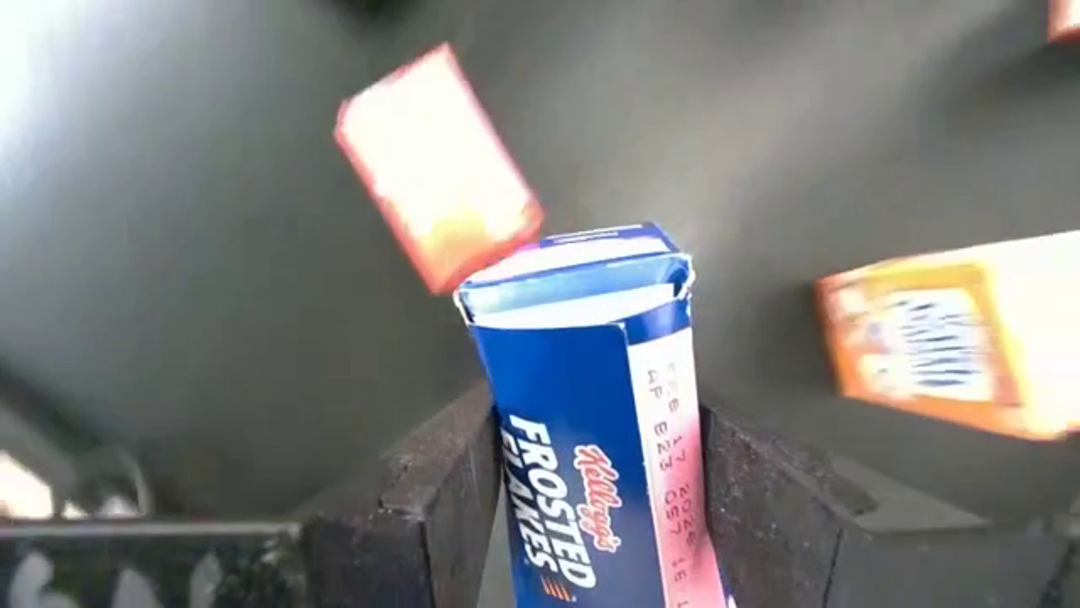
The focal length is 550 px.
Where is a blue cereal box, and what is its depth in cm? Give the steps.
Pixel: (576, 309)
Opposite edges: (501, 437), (697, 413)
Size in the image = sqrt((697 - 501)^2 + (437 - 413)^2) = 197 px
Physical size: about 3.2 cm
Distance from the camera = focal length * physical size / size in the image = 550 * 3.2 / 197 = 8.9 cm
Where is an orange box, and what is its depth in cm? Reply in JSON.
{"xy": [950, 321], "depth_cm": 23.6}
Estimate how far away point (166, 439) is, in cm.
30.5
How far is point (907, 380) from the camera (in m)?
0.271
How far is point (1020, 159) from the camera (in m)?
0.345
